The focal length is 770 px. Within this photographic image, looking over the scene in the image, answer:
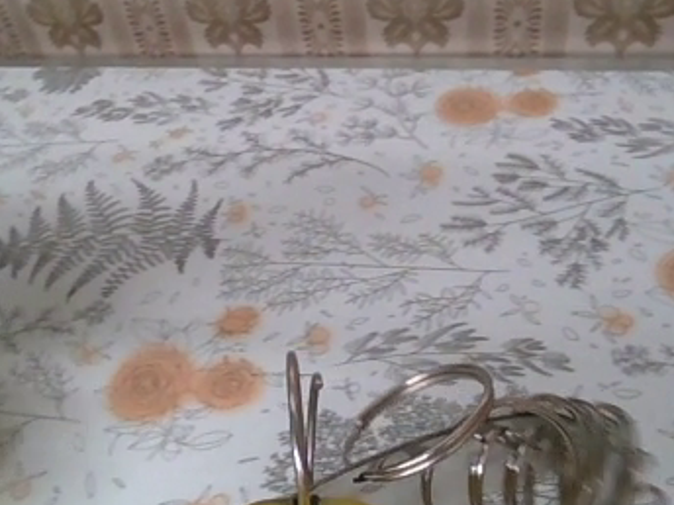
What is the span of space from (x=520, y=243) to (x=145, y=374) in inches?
8.28

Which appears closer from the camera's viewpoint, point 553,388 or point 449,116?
point 553,388

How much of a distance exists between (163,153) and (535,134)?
9.46 inches

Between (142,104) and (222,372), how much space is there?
0.814ft

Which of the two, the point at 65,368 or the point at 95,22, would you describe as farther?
the point at 95,22

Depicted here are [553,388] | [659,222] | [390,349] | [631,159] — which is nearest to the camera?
[553,388]

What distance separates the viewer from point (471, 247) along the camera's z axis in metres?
0.42

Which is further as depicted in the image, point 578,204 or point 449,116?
point 449,116

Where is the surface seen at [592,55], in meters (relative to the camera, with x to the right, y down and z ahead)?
(0.178, -0.138, 0.543)

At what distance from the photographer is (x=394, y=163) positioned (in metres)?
0.47

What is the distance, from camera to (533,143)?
47.0 centimetres

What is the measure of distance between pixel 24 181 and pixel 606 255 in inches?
14.56

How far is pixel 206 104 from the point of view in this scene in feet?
1.76

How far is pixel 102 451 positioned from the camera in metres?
0.36

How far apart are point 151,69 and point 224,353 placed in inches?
10.93

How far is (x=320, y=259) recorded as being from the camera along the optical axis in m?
0.43

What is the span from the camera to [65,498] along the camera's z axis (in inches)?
13.76

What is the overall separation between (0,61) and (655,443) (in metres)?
0.57

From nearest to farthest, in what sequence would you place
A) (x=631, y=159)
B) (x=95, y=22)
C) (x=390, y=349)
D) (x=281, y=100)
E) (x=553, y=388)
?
(x=553, y=388) < (x=390, y=349) < (x=631, y=159) < (x=281, y=100) < (x=95, y=22)

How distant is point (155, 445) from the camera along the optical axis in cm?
36.2

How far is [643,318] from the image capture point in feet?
1.24

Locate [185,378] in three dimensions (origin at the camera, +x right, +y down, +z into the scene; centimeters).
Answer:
(-7.7, 6.4, 38.6)

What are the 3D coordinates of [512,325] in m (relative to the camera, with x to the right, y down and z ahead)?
(0.086, 0.036, 0.384)
